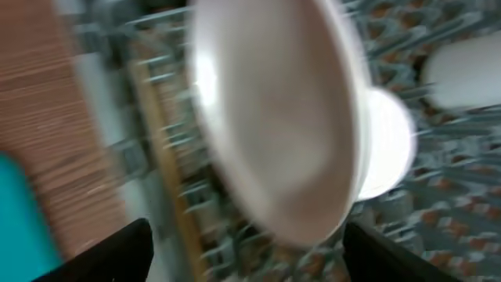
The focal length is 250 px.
For the fingers to line up with the bowl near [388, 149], the hand should shift twelve centimetres to the right.
To be in line with the white cup, the fingertips should slide twenty centimetres to the right.
In the wrist camera image, pointing straight at the white cup requires the gripper to move up.
To be level with the white cup, the gripper must still advance sixteen centimetres.
